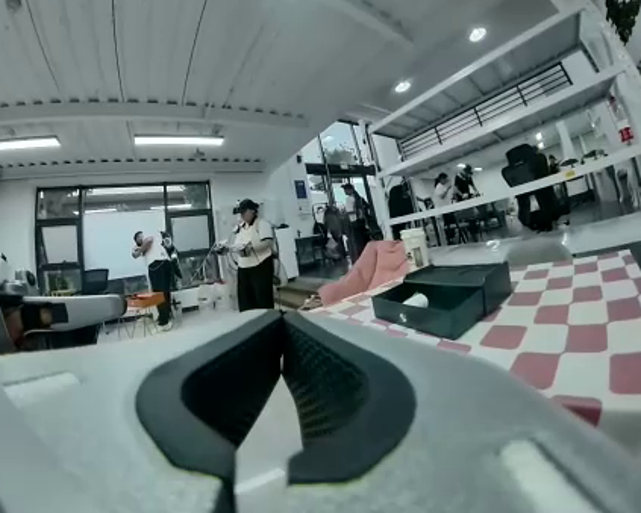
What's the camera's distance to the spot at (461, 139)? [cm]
134.5
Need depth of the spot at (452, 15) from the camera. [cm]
131.8
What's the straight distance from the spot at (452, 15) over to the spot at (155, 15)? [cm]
272.8
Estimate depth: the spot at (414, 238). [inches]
32.9
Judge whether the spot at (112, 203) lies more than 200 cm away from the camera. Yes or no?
Yes.
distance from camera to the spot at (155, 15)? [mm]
845
